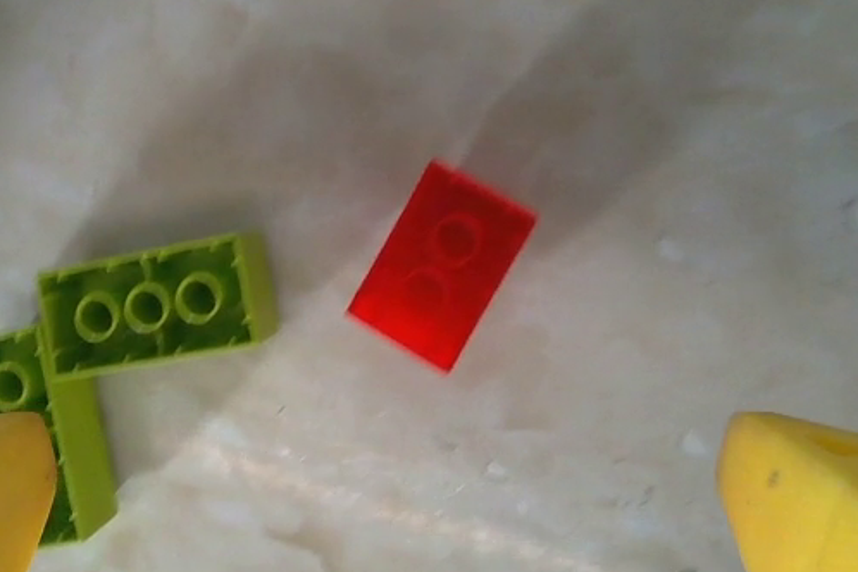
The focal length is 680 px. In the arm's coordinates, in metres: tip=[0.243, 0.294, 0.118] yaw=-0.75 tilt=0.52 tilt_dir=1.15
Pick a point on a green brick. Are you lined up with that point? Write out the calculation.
Green brick: pixel (197, 297)
Going straight down, the gripper lands at: (445, 339)
Gap right in the picture ≈ -0.071 m
Gap up in the picture ≈ 0.010 m
Picture right, in the arm's axes = (cos(yaw), sin(yaw)) = (cos(-0.75), sin(-0.75)) = (0.732, -0.682)
Picture up, in the arm's axes = (-sin(yaw), cos(yaw)) = (0.682, 0.732)
Move = gap right × picture right + gap up × picture up = -0.071 × (0.732, -0.682) + 0.010 × (0.682, 0.732) = (-0.045, 0.056) m
New position = tip + move = (0.243, 0.294) + (-0.045, 0.056) = (0.198, 0.350) m
Distance to move = √((-0.045)² + 0.056²) = 0.072 m
Lined up (within 0.02 m)? 0.072 ≥ 0.02, so no
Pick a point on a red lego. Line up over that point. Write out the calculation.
Red lego: pixel (453, 245)
Going straight down, the gripper lands at: (445, 339)
Gap right in the picture ≈ 0.002 m
Gap up in the picture ≈ 0.025 m
Picture right, in the arm's axes = (cos(yaw), sin(yaw)) = (cos(-0.75), sin(-0.75)) = (0.732, -0.682)
Picture up, in the arm's axes = (-sin(yaw), cos(yaw)) = (0.682, 0.732)
Move = gap right × picture right + gap up × picture up = 0.002 × (0.732, -0.682) + 0.025 × (0.682, 0.732) = (0.019, 0.017) m
New position = tip + move = (0.243, 0.294) + (0.019, 0.017) = (0.262, 0.311) m
Distance to move = √(0.019² + 0.017²) = 0.025 m
Lined up before the move (within 0.02 m)? 0.025 ≥ 0.02, so no
